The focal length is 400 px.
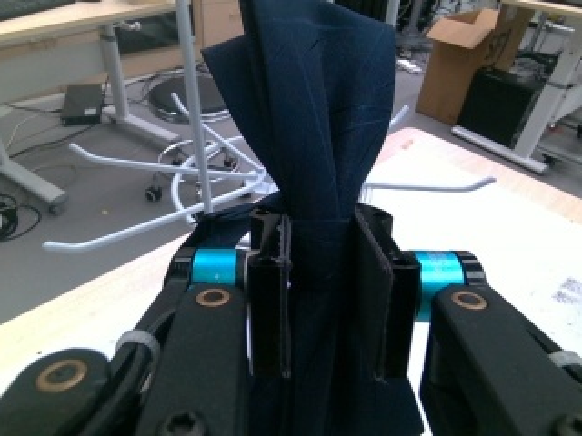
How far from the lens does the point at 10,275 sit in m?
1.177

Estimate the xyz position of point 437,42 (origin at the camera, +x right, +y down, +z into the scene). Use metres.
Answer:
(0.777, -0.934, 2.111)

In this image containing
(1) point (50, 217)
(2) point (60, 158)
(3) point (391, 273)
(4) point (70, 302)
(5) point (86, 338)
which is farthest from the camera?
(2) point (60, 158)

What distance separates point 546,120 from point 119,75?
1973 millimetres

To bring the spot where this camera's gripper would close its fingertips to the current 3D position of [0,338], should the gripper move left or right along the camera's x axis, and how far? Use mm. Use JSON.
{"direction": "left", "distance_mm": 275}

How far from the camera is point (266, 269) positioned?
77 millimetres

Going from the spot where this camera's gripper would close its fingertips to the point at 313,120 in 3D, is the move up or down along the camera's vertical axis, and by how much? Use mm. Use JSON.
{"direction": "up", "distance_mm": 31}

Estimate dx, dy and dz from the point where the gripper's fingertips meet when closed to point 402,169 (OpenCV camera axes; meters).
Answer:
(0.166, -0.082, 0.500)

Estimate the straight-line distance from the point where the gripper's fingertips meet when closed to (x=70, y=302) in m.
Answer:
0.369

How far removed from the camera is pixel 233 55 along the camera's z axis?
0.094 meters

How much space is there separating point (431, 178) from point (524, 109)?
167.7cm

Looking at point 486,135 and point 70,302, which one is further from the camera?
point 486,135

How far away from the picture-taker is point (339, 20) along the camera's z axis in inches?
3.79

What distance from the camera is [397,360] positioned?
0.081m

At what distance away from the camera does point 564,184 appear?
1.889 metres

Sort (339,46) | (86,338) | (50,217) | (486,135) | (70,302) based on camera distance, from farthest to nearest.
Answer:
(486,135) → (50,217) → (70,302) → (86,338) → (339,46)

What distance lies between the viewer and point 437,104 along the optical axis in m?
2.292

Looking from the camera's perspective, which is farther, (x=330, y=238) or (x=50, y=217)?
(x=50, y=217)

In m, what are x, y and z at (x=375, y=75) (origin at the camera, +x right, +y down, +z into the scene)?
(0.022, -0.037, 0.102)

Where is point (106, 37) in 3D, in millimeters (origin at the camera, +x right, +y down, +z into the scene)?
(-771, -756, 1618)

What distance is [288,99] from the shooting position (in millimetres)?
92

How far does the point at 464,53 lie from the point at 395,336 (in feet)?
7.542

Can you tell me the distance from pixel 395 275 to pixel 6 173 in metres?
1.788

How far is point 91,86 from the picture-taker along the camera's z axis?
2143 mm

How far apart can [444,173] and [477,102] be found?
1.734m

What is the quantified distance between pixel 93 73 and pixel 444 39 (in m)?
1.672

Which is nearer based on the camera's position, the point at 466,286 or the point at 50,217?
the point at 466,286
